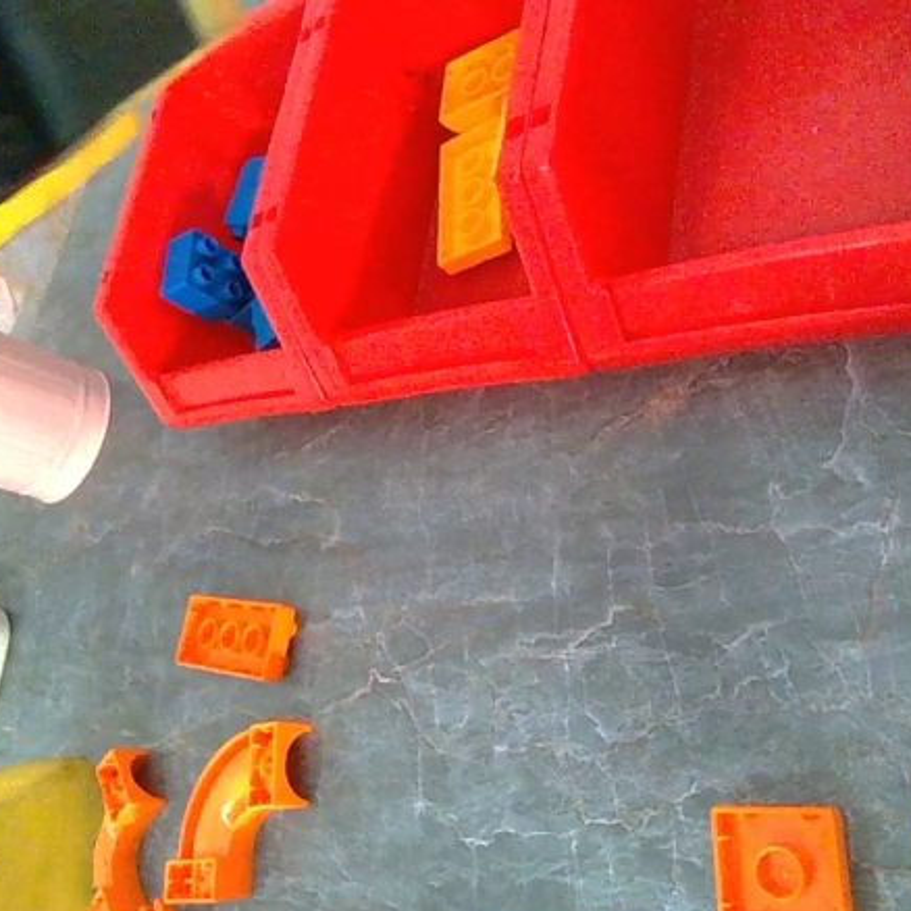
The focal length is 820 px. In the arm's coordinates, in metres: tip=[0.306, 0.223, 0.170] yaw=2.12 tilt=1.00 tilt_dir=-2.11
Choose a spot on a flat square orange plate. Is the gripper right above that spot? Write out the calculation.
Flat square orange plate: pixel (783, 876)
Where the gripper would land: (857, 808)
Error right in the picture: about -0.018 m
Error up in the picture: about -0.016 m
Picture right, in the arm's axes = (cos(yaw), sin(yaw)) = (cos(2.12), sin(2.12)) = (-0.522, 0.853)
Picture up, in the arm's axes = (-sin(yaw), cos(yaw)) = (-0.853, -0.522)
Move = error right * picture right + error up * picture up = -0.018 * (-0.522, 0.853) + (-0.016) * (-0.853, -0.522) = (0.023, -0.007) m
Goal = tip + move = (0.306, 0.223) + (0.023, -0.007) = (0.329, 0.216) m
Length of the move = sqrt(0.023^2 + (-0.007)^2) = 0.024 m
Lined up (within 0.02 m)? 0.024 >= 0.02, so no
